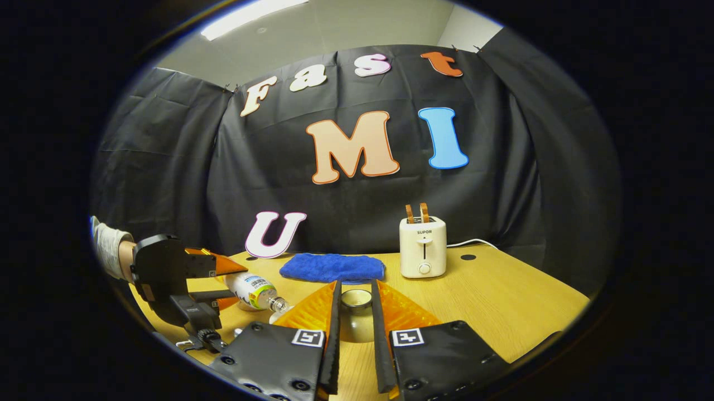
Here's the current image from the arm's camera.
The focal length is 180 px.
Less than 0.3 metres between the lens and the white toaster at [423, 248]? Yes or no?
No.

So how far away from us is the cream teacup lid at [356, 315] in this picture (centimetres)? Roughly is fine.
~11 centimetres.

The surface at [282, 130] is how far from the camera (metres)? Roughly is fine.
~0.82 metres.

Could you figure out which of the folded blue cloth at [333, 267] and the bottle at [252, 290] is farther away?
The folded blue cloth.

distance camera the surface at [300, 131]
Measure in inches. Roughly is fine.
~31 inches.

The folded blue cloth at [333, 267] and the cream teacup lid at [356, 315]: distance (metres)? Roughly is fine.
~0.44 metres.

